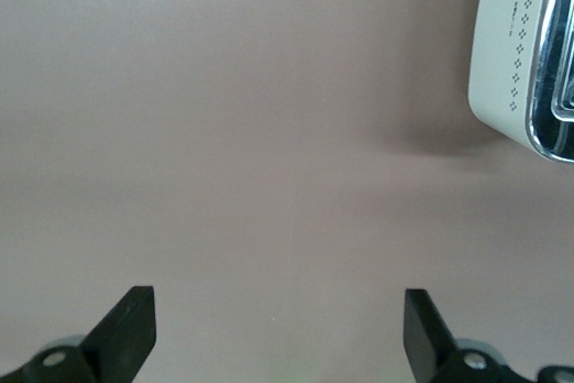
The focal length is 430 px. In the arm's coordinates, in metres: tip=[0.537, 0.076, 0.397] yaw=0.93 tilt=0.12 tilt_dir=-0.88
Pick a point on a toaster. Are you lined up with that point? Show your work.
Toaster: at (566, 61)
Spot straight below the gripper: (308, 118)
Offset right in the image ≈ 0.222 m
Offset up in the image ≈ 0.078 m
Image right, in the arm's axes = (cos(yaw), sin(yaw)) = (cos(0.93), sin(0.93)) = (0.598, 0.802)
Image up, in the arm's axes = (-sin(yaw), cos(yaw)) = (-0.802, 0.598)
Move = offset right × image right + offset up × image up = 0.222 × (0.598, 0.802) + 0.078 × (-0.802, 0.598) = (0.070, 0.225) m
Goal = tip + move = (0.537, 0.076) + (0.070, 0.225) = (0.607, 0.301) m
Length of the move = √(0.070² + 0.225²) = 0.236 m
Lined up (within 0.02 m)? 0.236 ≥ 0.02, so no
